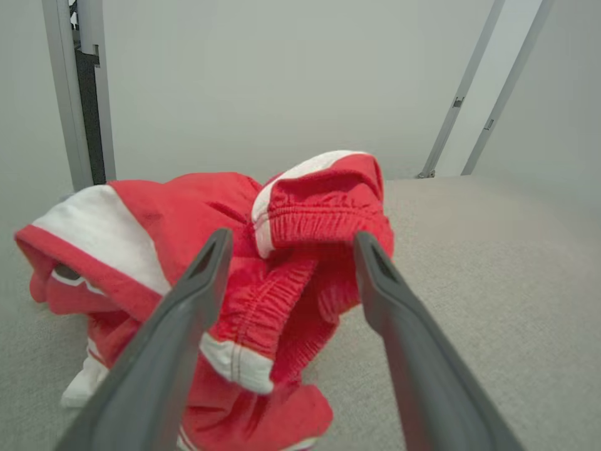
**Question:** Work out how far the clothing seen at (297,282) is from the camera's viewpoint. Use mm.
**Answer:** 124 mm

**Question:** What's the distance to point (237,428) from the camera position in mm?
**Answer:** 144 mm

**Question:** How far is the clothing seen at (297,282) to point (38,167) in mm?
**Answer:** 609 mm

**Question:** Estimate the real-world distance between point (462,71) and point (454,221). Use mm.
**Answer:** 836 mm

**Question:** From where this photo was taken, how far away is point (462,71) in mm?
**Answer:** 1032 mm

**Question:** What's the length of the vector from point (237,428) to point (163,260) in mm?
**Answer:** 88 mm

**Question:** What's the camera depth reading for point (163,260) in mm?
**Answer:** 127 mm

